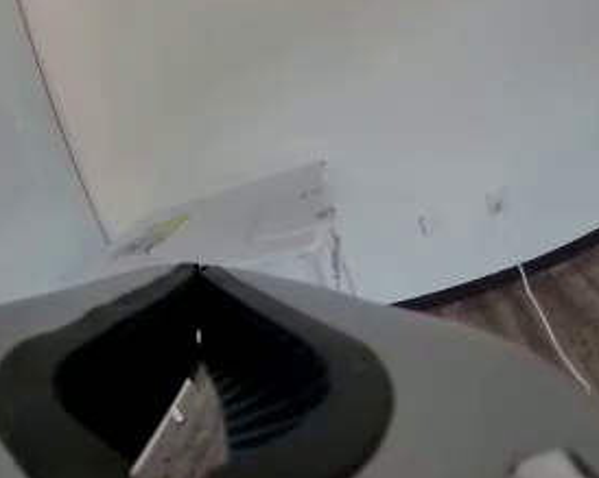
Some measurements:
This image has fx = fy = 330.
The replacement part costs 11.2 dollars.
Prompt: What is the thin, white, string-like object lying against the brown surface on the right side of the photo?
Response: It appears to be a white cable or cord.

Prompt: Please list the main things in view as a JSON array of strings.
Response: ["gripper", "pale surface", "clear or white package", "white cord", "brown wood-look surface"]

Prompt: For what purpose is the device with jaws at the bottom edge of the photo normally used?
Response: Grasping and holding objects

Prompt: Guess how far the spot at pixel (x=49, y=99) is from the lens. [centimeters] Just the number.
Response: 85.7

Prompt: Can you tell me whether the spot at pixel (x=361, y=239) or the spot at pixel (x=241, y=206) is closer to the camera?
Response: spot at pixel (x=241, y=206)

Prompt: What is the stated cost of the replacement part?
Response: The stated cost of the replacement part is 11.2 dollars.

